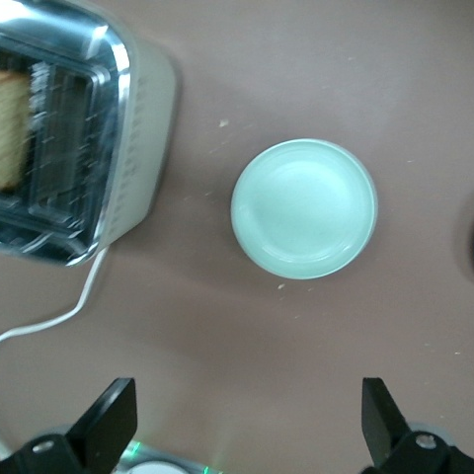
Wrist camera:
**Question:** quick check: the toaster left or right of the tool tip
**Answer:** Left.

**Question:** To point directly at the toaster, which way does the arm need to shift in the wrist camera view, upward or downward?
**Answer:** Up.

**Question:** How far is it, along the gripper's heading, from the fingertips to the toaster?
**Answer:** 19.2 centimetres.

